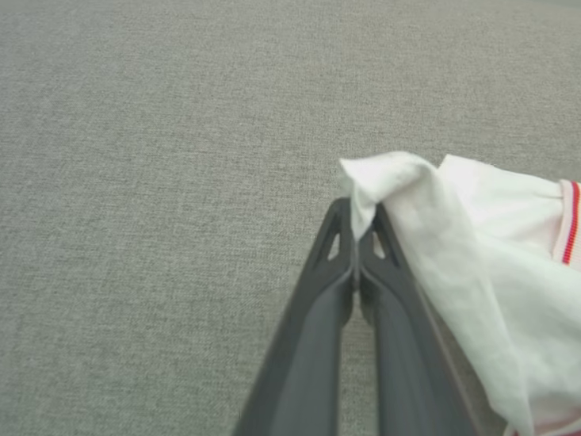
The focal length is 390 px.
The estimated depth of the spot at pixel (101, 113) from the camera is 23.1 centimeters.
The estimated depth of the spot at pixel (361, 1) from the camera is 33.0 centimeters.
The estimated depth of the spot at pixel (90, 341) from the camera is 16.0 centimeters.
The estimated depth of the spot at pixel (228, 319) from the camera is 16.2 centimeters.
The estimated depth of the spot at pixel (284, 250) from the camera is 17.6 centimeters.
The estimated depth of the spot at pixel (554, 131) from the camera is 21.2 centimeters.
